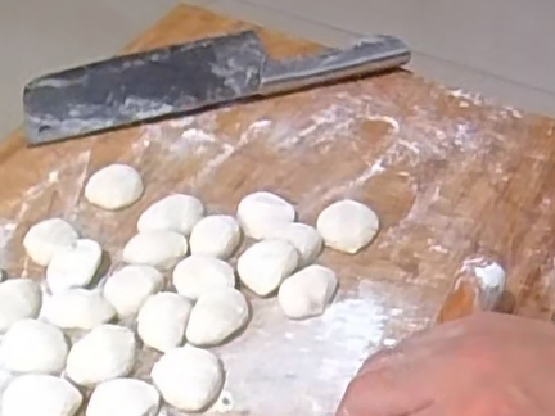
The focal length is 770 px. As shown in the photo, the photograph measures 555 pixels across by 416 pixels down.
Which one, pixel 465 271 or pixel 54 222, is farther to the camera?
pixel 54 222

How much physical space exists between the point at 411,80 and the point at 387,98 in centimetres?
2.5

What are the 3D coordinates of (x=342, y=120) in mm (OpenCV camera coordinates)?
(47, -64, 562)

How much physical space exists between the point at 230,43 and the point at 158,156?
0.133m

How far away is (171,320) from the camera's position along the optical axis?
435 millimetres

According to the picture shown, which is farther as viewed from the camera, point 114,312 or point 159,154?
point 159,154

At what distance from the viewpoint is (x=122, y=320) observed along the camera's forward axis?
44.5 centimetres

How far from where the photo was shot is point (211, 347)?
0.426m

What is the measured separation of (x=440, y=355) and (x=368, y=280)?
14.6cm

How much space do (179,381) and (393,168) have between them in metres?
0.210

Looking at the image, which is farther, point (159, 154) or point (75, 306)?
point (159, 154)

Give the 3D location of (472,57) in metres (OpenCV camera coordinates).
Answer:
(0.391, -0.304, 1.532)

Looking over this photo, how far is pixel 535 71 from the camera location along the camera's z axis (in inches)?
61.70

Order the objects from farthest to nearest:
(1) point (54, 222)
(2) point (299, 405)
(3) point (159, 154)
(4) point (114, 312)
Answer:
(3) point (159, 154) → (1) point (54, 222) → (4) point (114, 312) → (2) point (299, 405)

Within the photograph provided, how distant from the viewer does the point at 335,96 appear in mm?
584

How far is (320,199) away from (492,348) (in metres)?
0.220

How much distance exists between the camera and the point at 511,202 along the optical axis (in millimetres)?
496

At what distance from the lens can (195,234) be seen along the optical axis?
47.9cm

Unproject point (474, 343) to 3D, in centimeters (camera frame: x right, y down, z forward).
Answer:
(8.1, 5.6, 31.2)

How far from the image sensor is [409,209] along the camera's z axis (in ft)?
1.620

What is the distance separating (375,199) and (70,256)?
0.193 m

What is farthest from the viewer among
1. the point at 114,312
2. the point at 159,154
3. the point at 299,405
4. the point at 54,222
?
the point at 159,154

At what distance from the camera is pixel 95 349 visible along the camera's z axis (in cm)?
42.5
